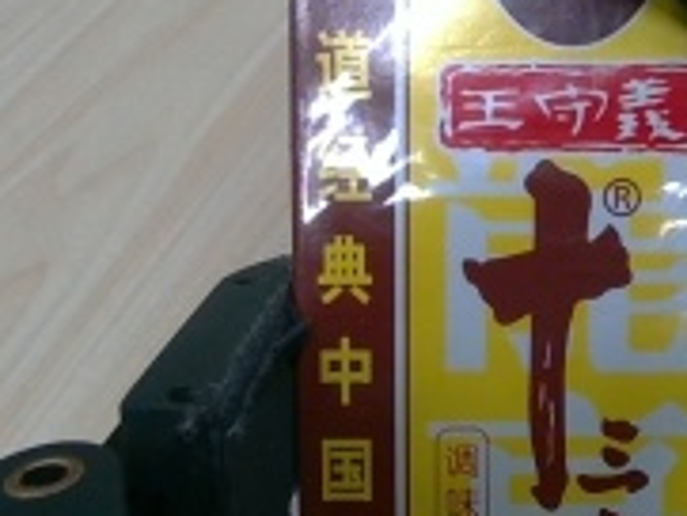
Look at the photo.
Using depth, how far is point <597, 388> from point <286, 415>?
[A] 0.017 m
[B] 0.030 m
B
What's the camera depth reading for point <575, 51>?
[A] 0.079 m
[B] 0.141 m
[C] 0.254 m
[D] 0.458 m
A
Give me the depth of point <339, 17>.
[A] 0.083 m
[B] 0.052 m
A
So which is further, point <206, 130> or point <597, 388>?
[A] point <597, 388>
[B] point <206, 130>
B
